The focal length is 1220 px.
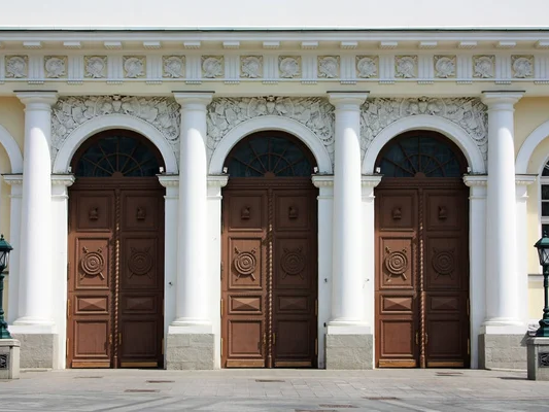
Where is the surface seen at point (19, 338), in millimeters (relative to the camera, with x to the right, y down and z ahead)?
(-5462, 2830, 26060)

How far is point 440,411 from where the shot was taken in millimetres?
17767

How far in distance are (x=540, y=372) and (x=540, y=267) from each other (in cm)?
410

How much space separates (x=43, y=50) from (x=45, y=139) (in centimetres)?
193

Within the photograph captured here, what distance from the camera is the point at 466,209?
2741 centimetres

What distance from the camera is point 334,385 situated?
22266 millimetres

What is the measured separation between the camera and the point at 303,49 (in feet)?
87.0

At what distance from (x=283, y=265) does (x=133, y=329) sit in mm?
3624

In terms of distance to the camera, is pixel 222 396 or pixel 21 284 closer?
pixel 222 396

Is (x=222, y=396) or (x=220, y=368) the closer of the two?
(x=222, y=396)

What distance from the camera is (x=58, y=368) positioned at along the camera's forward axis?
2651 cm

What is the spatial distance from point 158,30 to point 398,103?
18.3ft

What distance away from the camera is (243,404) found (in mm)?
18578

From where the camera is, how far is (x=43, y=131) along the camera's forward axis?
26670 mm

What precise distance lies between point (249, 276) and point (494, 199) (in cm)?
567

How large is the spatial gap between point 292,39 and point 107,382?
8.35 meters

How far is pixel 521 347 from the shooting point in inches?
1032

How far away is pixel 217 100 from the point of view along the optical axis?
88.7 ft

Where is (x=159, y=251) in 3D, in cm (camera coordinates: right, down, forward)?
(-257, 102, 2714)

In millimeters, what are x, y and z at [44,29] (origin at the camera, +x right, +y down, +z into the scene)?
(-4900, -3768, 25998)

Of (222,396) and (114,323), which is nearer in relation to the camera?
(222,396)
